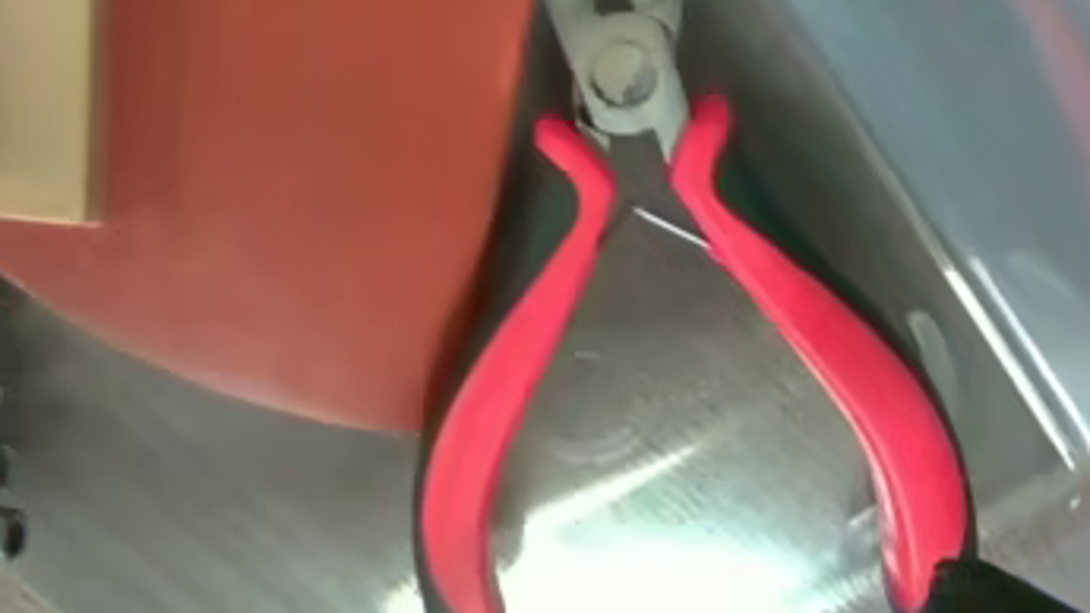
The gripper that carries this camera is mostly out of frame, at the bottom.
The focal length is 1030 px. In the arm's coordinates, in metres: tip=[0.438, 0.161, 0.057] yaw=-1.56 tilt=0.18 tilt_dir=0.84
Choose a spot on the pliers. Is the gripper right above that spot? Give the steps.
Pliers: at (630, 96)
Where the gripper would land: (458, 390)
Offset right in the image ≈ 0.020 m
Offset up in the image ≈ 0.039 m
Image right, in the arm's axes = (cos(yaw), sin(yaw)) = (cos(-1.56), sin(-1.56)) = (0.011, -1.000)
Image up, in the arm's axes = (-sin(yaw), cos(yaw)) = (1.000, 0.011)
Move = offset right × image right + offset up × image up = 0.020 × (0.011, -1.000) + 0.039 × (1.000, 0.011) = (0.039, -0.020) m
Target = tip + move = (0.438, 0.161) + (0.039, -0.020) = (0.477, 0.141) m
Distance to move = √(0.039² + (-0.020)²) = 0.044 m
Lined up (within 0.02 m)? 0.044 ≥ 0.02, so no
